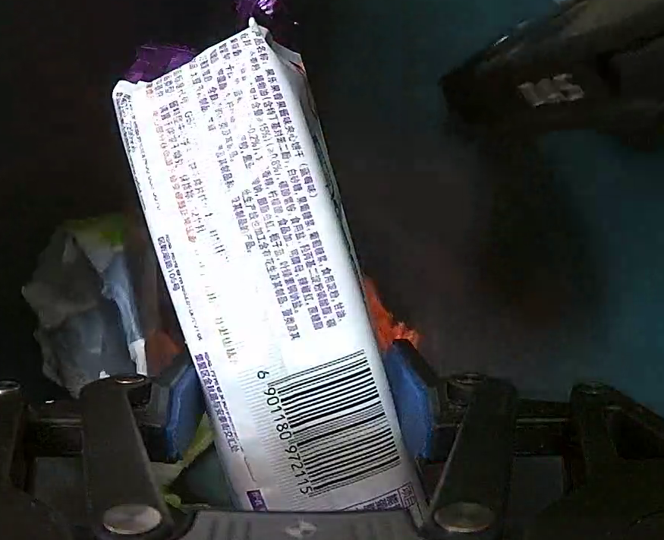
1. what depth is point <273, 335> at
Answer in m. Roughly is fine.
0.11 meters.
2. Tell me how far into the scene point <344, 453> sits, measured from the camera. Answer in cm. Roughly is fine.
11 centimeters.
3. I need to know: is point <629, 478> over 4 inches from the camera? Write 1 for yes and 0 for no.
0
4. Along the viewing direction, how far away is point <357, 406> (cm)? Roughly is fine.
11 centimeters.
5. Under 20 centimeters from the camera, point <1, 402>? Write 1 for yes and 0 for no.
1
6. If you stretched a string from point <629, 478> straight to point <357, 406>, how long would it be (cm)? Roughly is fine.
6 centimeters.
